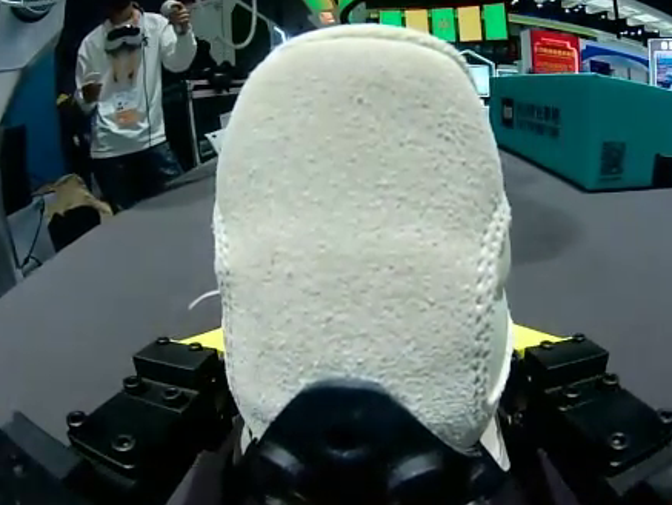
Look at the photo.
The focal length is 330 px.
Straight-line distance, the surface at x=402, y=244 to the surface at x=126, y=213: forty-five centimetres.
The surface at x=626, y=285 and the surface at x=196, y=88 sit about two hundred twenty-three centimetres from each other.
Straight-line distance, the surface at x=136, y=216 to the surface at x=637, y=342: fifty centimetres.
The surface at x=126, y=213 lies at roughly thirty-eight centimetres from the camera.
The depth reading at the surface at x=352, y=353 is six centimetres.
